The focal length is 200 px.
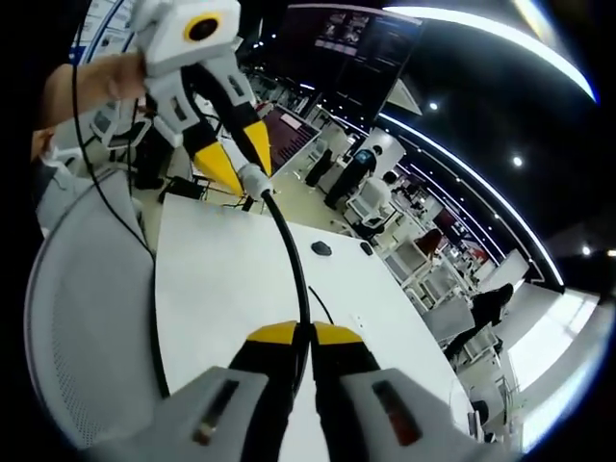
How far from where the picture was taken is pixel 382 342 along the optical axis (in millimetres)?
615

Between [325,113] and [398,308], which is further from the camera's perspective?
[325,113]

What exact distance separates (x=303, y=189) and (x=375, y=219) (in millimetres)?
1516

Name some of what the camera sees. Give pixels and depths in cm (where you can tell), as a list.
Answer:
- cable [295,261]
- gland [252,178]: 14.7 cm

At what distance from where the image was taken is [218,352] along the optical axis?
1.028ft

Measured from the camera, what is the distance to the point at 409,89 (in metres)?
2.123

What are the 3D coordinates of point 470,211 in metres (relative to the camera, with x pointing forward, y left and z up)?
(4.376, -4.627, 0.619)

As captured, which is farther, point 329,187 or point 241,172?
point 329,187

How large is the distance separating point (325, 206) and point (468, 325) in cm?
312.8

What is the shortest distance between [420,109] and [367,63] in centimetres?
301.4

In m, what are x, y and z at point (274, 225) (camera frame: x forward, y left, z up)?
(0.782, 0.125, 0.029)

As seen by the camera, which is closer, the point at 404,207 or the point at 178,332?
the point at 178,332

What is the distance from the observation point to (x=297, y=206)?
303.0 centimetres

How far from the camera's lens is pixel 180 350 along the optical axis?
10.51 inches

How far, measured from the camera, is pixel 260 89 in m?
4.406

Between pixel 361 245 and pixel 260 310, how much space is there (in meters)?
0.837

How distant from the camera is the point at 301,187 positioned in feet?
12.440

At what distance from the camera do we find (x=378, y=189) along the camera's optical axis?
269.8cm
